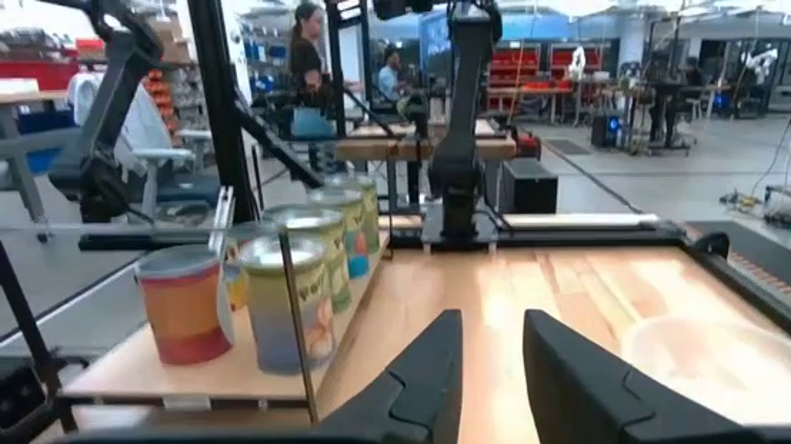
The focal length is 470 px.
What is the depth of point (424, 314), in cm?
56.4
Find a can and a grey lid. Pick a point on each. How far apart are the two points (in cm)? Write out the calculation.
Can: at (179, 271), depth ≈ 36.5 cm
Grey lid: at (300, 216), depth ≈ 45.9 cm
Offset in the image plane ≈ 8.3 cm
Depth offset = 45.9 − 36.5 = 9.4 cm
Total distance = √(offset in the image plane² + depth offset²) = √(8.3² + 9.4²) = 12.5 cm
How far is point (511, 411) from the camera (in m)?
0.400
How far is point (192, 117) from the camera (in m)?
3.580
